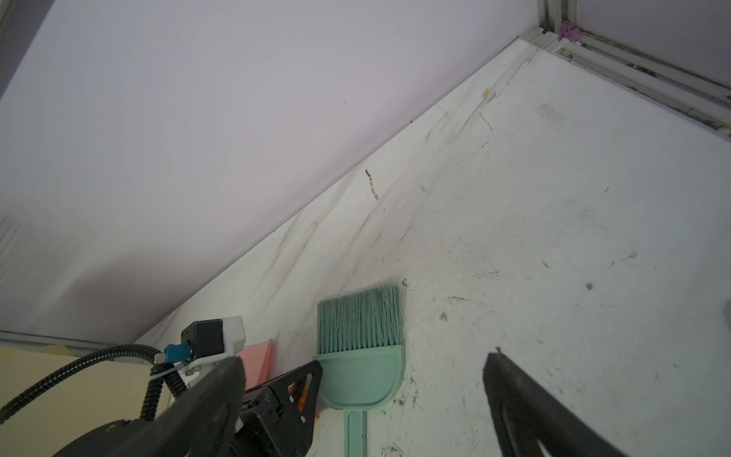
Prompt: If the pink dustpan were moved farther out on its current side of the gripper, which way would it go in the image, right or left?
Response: Left

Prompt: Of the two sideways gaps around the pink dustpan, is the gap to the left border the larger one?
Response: No

